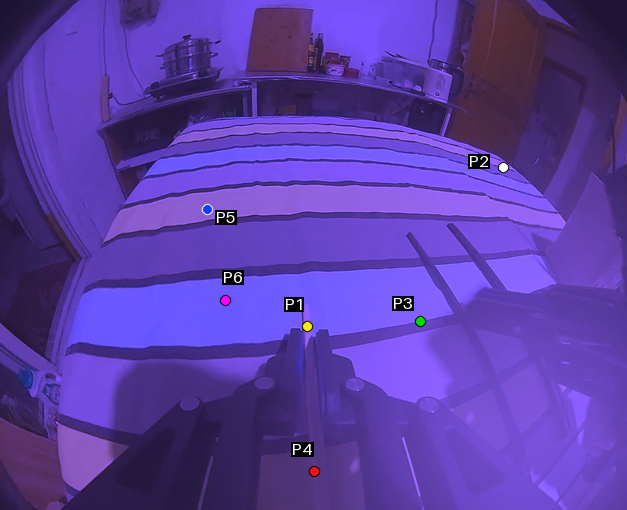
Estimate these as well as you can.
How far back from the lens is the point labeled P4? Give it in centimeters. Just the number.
7.9
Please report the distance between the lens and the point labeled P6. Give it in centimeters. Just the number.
13.4
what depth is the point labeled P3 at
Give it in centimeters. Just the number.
13.6
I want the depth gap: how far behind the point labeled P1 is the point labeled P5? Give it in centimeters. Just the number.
5.7
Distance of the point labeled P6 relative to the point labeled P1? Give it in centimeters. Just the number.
5.0
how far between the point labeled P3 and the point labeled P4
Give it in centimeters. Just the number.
10.4
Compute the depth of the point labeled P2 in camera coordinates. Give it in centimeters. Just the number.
38.2
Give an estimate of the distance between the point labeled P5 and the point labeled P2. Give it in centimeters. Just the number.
60.3
